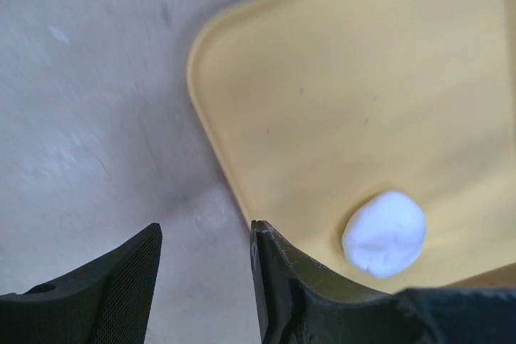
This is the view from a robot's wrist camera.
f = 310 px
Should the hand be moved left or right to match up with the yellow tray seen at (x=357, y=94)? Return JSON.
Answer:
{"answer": "right"}
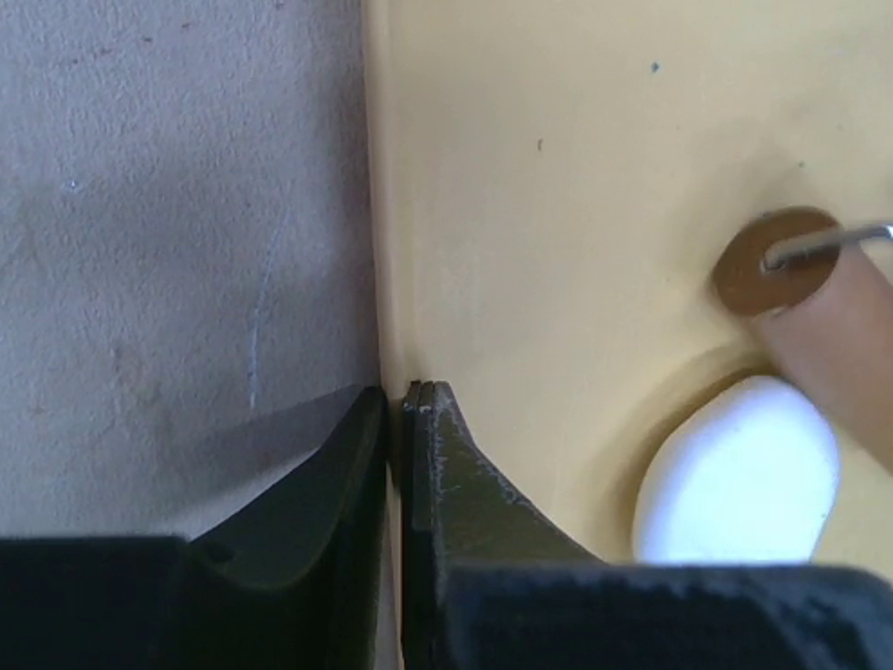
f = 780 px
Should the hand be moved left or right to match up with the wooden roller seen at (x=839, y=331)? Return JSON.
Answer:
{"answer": "right"}
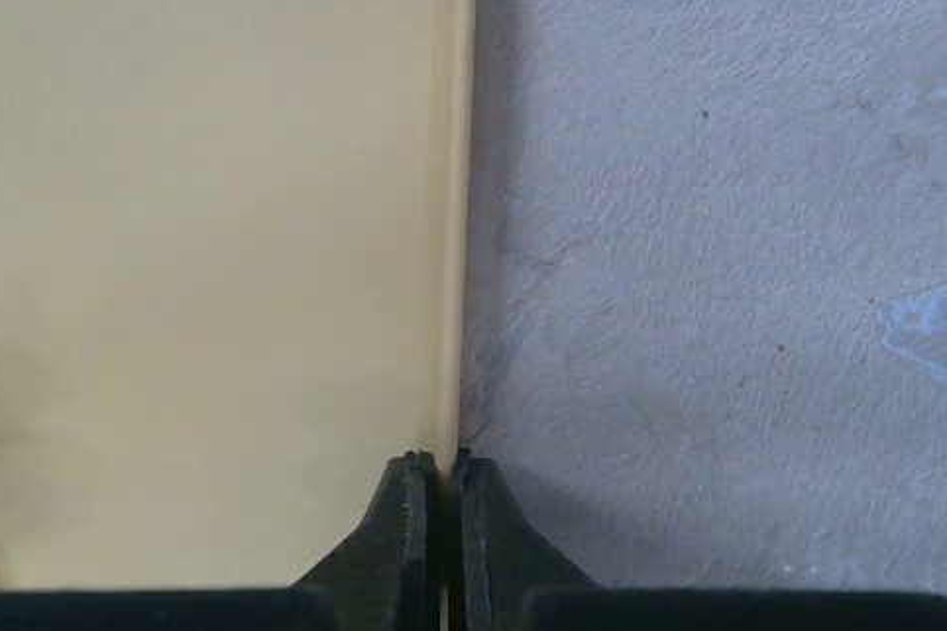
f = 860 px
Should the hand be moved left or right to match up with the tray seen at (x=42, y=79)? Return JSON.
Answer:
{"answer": "left"}
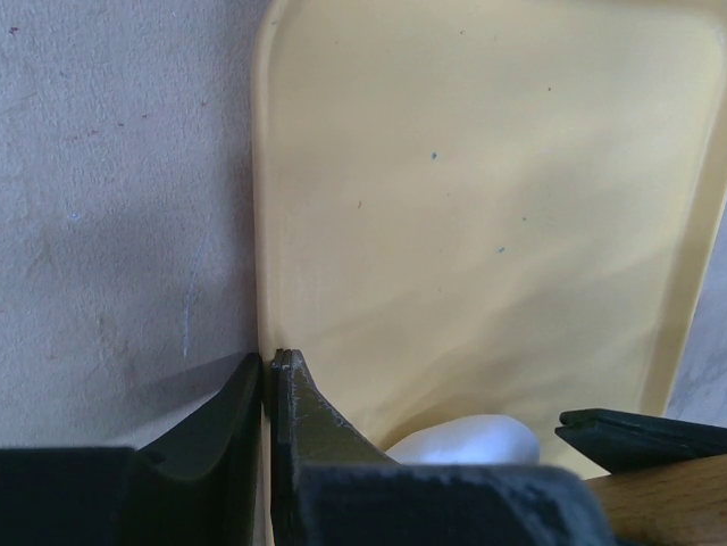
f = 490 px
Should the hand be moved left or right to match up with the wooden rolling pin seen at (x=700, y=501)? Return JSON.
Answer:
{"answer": "right"}
